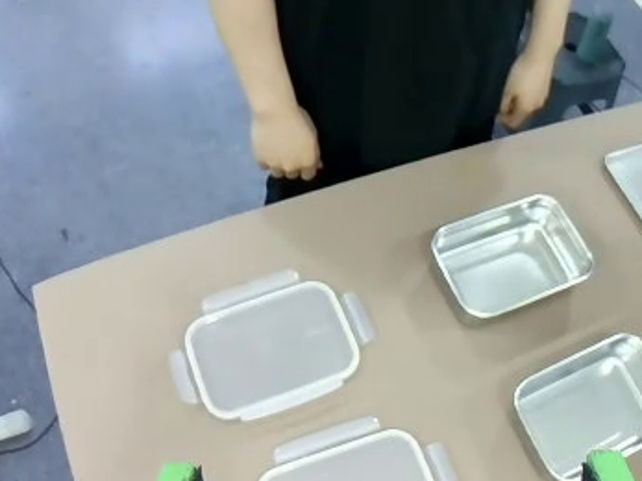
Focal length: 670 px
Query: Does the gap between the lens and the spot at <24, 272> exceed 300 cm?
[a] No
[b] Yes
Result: [a]
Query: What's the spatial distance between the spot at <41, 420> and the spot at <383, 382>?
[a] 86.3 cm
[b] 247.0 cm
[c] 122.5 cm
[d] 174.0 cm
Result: [c]
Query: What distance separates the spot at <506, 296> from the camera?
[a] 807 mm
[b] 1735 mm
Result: [a]
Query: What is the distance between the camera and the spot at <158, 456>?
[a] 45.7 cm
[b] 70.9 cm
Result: [b]
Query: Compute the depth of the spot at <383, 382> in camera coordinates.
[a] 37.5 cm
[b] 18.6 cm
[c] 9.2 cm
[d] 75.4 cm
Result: [d]
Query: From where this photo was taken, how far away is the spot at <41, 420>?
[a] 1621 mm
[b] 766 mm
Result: [a]
